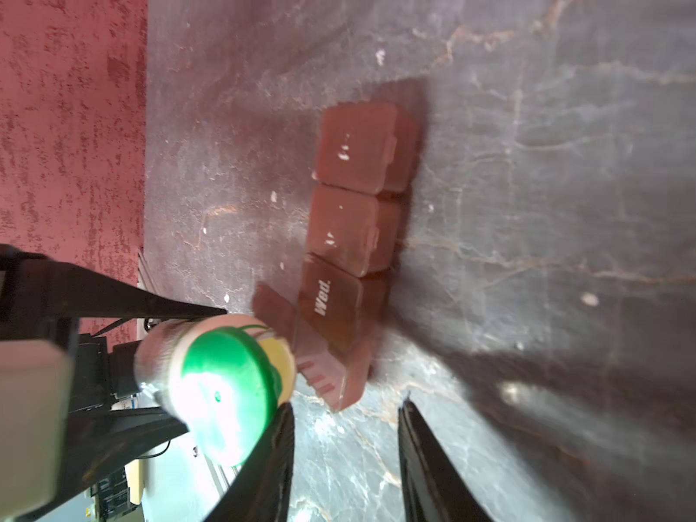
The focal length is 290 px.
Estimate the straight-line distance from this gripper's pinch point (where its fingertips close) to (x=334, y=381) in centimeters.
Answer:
2.9

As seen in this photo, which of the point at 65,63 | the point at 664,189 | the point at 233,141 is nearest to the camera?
the point at 664,189

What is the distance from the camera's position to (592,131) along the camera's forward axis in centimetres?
7.6

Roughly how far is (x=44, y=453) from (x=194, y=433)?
48 millimetres

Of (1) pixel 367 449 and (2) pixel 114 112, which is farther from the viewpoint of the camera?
(2) pixel 114 112

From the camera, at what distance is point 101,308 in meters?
0.130

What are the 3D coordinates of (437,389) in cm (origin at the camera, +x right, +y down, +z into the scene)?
(3.4, 4.6, 11.4)

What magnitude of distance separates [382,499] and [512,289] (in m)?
0.110

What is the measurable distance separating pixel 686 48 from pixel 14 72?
71.4cm

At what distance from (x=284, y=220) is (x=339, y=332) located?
92 millimetres

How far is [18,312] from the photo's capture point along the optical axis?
0.112 meters

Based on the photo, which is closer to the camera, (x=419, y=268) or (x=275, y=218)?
(x=419, y=268)

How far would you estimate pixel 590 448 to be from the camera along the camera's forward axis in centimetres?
8.1

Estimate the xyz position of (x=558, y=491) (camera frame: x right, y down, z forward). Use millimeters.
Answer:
(61, 62, 87)

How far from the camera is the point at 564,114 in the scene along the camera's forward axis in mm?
80

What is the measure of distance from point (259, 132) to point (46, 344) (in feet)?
0.555

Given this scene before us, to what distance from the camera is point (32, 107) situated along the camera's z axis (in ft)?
1.469

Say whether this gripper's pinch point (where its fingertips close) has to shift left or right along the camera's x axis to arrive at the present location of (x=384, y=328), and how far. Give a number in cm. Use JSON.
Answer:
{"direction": "right", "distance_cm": 1.9}

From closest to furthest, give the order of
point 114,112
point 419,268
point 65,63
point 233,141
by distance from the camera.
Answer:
point 419,268 → point 233,141 → point 65,63 → point 114,112

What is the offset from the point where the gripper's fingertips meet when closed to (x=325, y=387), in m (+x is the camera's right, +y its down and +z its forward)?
(-0.007, 0.003, 0.033)

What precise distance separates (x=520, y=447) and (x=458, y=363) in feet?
0.092

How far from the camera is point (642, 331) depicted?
72 mm

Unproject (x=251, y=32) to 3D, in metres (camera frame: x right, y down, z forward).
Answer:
(-0.070, -0.155, 0.207)

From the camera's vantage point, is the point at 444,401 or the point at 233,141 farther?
the point at 233,141

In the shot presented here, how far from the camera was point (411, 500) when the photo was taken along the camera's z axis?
0.271 feet

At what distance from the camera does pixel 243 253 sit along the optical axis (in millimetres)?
234

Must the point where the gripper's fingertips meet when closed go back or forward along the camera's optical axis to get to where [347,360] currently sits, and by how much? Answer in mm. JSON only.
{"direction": "forward", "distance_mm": 22}
